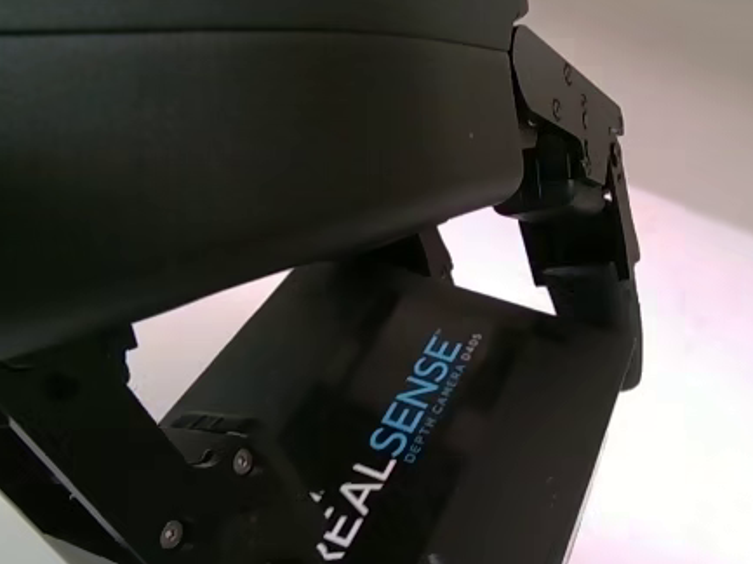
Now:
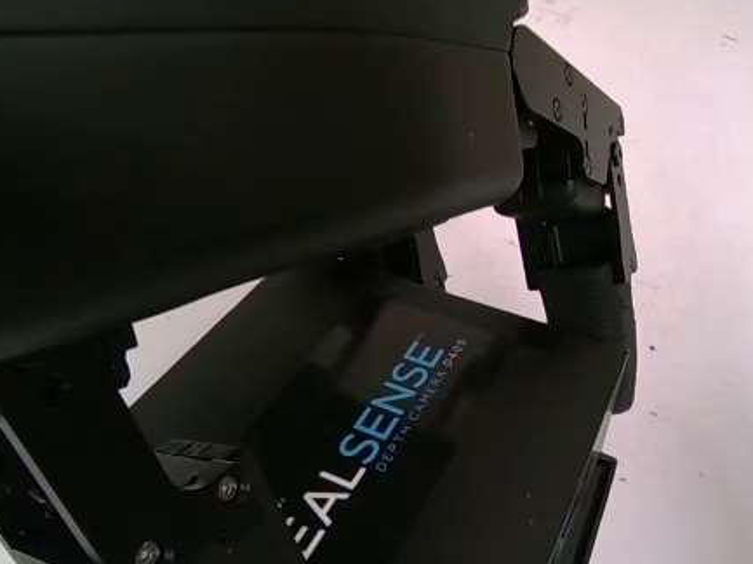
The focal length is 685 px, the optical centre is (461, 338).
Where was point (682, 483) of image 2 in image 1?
out of view
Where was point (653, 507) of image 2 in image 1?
out of view
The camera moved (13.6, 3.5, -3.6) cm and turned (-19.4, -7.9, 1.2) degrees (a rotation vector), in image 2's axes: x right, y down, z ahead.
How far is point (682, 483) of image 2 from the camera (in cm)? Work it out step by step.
Match in image 1: out of view, so can't triangulate
Estimated depth ≈ 26.0 cm
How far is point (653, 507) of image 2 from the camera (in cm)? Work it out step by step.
Match in image 1: out of view, so can't triangulate
Estimated depth ≈ 25.2 cm
